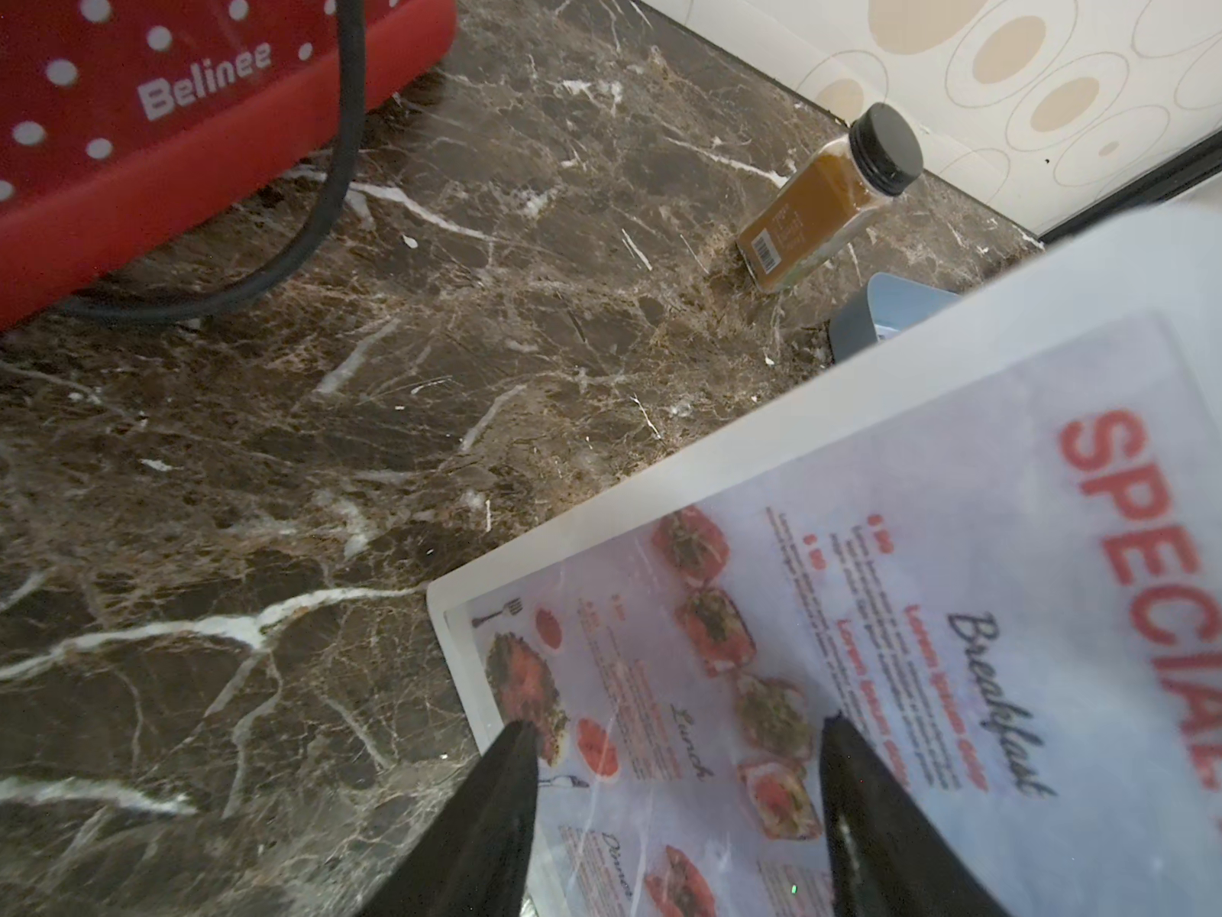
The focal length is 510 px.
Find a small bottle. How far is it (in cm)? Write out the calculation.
Position in the image: (862, 166)
Edges: (801, 169), (857, 231)
Size in the image = sqrt((857 - 801)^2 + (231 - 169)^2) = 84 px
Physical size ≈ 4.5 cm
Distance = focal length * physical size / size in the image = 510 * 4.5 / 84 = 27.3 cm
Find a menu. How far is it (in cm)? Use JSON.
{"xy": [995, 581], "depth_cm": 7.8}
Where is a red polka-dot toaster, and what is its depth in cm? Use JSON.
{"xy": [129, 112], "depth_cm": 14.1}
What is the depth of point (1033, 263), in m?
0.066
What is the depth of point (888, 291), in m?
0.364
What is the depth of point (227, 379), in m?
0.179
